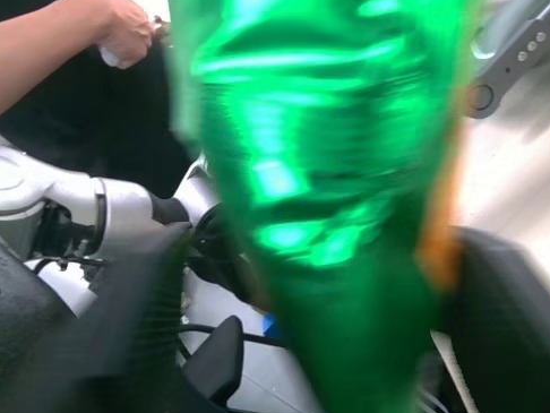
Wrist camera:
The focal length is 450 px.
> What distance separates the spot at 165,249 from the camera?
About 8.8 cm
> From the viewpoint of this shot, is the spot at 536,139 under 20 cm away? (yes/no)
No
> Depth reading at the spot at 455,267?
About 8.2 cm
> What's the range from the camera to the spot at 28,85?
About 59.1 cm
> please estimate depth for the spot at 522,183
About 37.6 cm
